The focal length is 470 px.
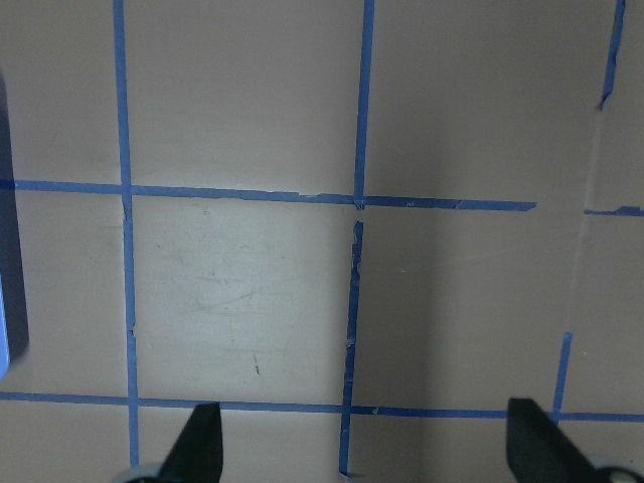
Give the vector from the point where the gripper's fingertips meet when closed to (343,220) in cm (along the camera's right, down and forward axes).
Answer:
(0.7, -8.1, 32.9)

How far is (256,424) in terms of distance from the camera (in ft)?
1.750

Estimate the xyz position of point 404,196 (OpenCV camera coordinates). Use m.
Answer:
(0.082, -0.049, 0.485)

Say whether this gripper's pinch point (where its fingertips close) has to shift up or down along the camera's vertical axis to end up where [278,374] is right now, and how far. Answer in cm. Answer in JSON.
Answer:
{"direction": "down", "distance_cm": 9.0}

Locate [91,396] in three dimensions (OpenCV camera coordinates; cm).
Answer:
(-26.3, 17.3, 52.5)

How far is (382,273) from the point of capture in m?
0.500

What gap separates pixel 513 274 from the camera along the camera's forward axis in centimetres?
50.3

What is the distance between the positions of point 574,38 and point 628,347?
33.8 centimetres

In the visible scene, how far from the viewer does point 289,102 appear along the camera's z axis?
464mm

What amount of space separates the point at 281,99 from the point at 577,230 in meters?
0.338

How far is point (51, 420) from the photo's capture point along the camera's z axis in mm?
529

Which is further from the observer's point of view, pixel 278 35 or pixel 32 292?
pixel 32 292

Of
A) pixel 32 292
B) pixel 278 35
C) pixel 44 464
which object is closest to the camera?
pixel 278 35

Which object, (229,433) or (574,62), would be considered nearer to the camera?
(574,62)

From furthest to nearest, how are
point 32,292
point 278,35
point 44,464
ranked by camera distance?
point 44,464 → point 32,292 → point 278,35

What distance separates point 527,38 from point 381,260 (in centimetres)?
26.1

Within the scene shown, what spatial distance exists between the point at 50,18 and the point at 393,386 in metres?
0.516

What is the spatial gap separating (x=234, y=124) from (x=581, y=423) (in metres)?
0.512

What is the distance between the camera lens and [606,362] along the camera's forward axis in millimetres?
525

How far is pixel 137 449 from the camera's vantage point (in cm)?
53.8

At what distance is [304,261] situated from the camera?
0.497 m

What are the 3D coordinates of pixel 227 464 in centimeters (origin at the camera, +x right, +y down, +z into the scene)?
(-11.3, 25.7, 54.3)

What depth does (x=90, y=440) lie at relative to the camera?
1.754 ft

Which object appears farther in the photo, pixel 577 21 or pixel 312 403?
pixel 312 403

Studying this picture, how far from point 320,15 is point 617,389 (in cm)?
52.1

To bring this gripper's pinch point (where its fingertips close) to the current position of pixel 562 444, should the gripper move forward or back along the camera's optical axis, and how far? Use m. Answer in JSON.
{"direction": "back", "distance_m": 0.044}

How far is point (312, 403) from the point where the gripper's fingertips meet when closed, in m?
0.390
